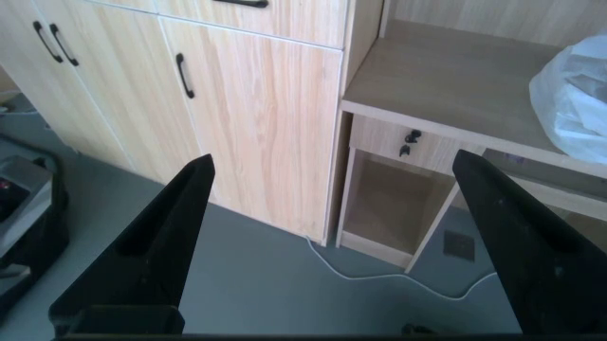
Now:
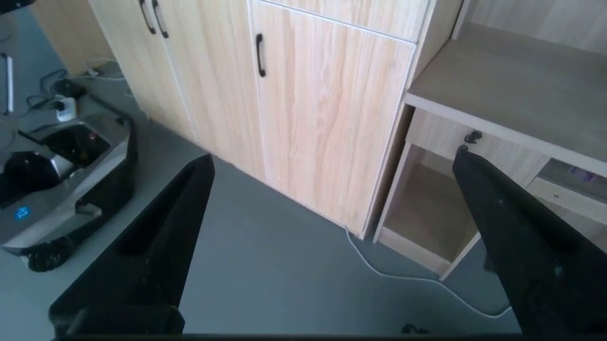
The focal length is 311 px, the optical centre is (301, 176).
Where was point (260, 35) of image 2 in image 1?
[180, 55]
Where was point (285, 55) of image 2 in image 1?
[210, 73]
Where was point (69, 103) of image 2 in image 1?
out of view
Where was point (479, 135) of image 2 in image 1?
[418, 134]
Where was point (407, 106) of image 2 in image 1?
[345, 113]
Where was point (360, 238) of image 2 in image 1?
[323, 245]
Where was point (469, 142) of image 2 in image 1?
[410, 142]
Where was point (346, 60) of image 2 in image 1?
[275, 73]
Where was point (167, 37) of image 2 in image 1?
[77, 64]
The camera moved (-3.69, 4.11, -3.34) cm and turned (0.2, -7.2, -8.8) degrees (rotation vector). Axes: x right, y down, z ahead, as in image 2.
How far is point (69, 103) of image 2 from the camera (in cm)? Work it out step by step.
Same point in image 1: out of view, so can't triangulate
Estimated depth ≈ 139.4 cm
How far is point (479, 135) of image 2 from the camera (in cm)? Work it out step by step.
Same point in image 1: (418, 134)
Lens distortion: small
With the camera's turn undone = (418, 134) rotated by (-0.2, 7.2, 8.8) degrees = (470, 155)
Disparity in y = 155 − 135 = 20 px
Pixels from centre = 155 − 176 = -21 px
Depth = (focal length × move down − pixels from centre × move ahead) / disparity = (311 × 4.11 − (-21) × (-3.34)) / 20 = (1278.21 − 70.14) / 20 = 1208.07 / 20 = 60.4 cm
